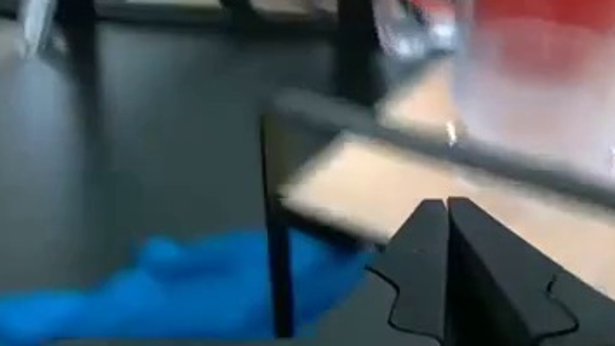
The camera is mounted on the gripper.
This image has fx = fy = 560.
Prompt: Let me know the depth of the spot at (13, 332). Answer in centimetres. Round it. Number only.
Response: 28

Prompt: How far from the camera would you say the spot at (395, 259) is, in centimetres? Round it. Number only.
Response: 8

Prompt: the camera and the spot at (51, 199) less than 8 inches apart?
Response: no

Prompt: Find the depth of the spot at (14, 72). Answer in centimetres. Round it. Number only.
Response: 59

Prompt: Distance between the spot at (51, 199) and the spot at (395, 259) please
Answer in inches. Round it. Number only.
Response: 16

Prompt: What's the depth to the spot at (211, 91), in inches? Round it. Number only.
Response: 22

